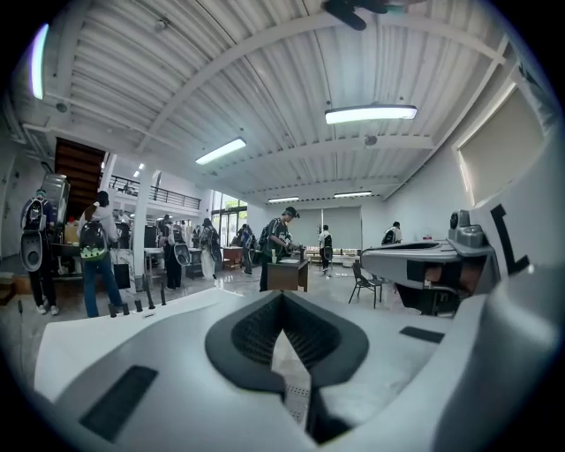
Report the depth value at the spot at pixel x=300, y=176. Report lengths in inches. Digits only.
146.2

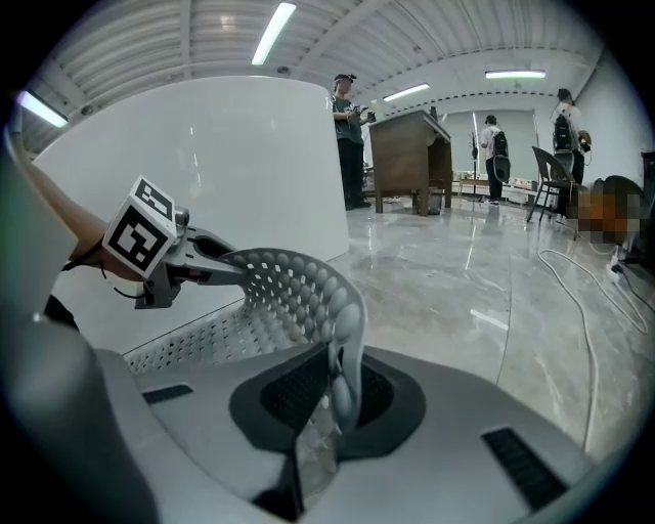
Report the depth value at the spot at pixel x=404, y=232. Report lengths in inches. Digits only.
27.3

